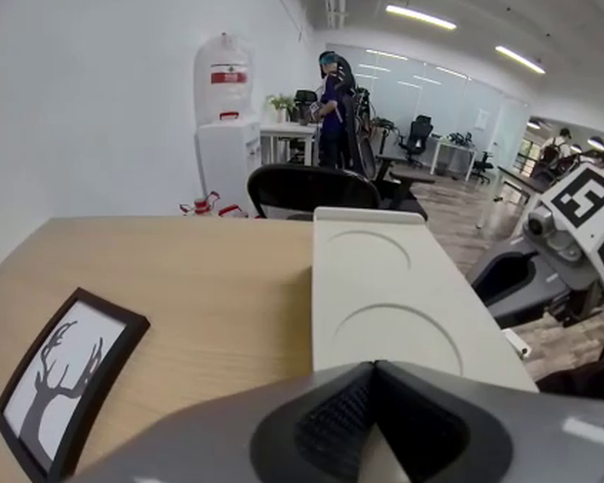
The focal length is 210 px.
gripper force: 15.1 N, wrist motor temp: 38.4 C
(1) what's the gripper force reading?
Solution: The gripper force is 15.1 N.
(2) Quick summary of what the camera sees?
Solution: An office with a light wood table holding a black-framed deer picture and a cream tray-like piece with circular outlines, with chairs, desks, a water dispenser and a person behind.
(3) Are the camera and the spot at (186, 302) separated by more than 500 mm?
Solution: No.
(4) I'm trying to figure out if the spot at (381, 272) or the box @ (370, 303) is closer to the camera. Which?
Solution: The box @ (370, 303).
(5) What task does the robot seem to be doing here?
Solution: It isn't clear, since the gripper is over the table and nothing is plainly being held.
